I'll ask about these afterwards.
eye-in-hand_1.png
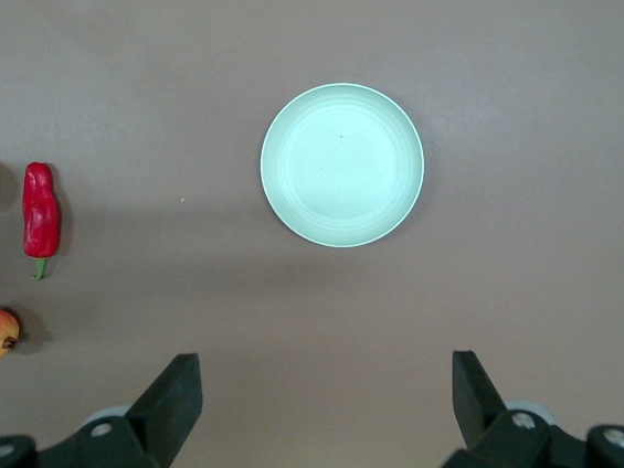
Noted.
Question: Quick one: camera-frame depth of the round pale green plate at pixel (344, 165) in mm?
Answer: 607 mm

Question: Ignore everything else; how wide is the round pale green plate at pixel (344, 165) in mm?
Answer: 227 mm

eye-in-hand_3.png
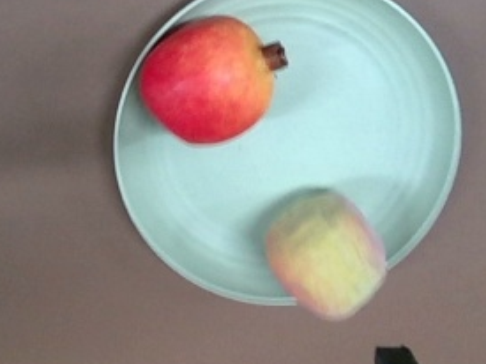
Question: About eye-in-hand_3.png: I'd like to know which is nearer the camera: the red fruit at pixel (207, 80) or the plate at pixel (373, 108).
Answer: the red fruit

